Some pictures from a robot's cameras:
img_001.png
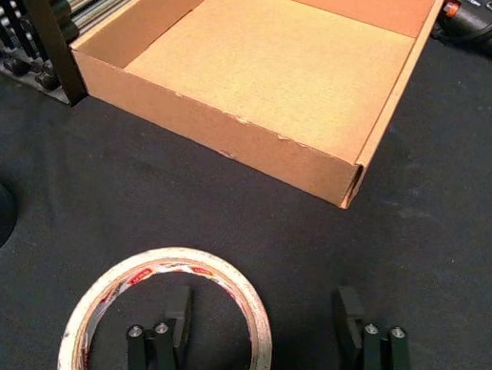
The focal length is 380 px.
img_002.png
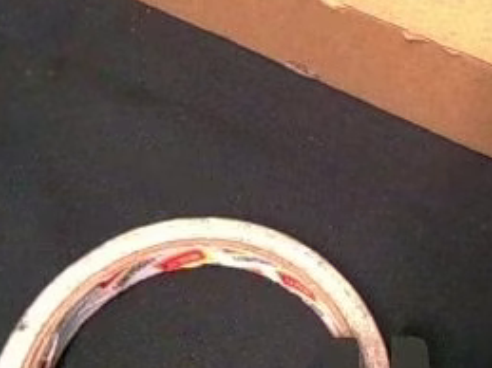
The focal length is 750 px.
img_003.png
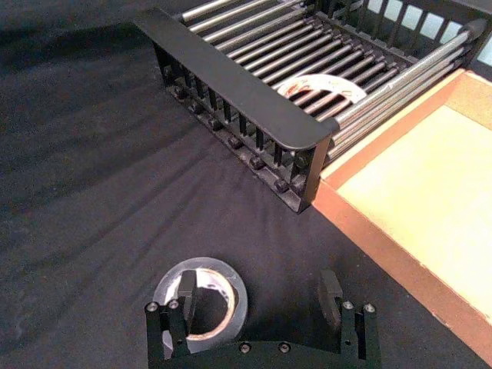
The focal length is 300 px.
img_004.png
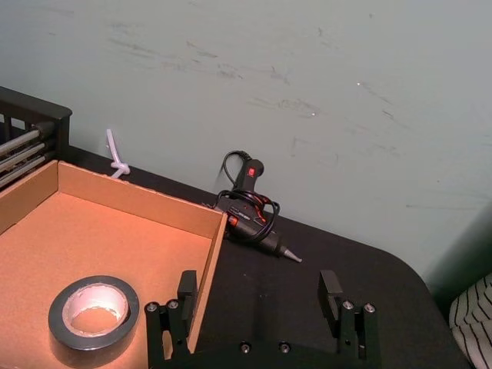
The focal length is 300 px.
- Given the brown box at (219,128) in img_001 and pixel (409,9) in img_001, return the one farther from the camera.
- Pixel (409,9) in img_001.
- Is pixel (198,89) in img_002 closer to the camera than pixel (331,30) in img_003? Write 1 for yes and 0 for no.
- 1
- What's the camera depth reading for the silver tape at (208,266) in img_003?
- 19.8 centimeters.
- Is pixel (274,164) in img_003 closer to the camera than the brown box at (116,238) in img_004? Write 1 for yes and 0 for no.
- 1
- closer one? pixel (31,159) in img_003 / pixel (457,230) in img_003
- Pixel (457,230) in img_003.
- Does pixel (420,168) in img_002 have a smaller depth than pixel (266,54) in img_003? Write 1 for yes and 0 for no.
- 1
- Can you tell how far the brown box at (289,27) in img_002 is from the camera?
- 22.0 centimeters.
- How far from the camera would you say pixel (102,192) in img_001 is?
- 22.1 centimeters.
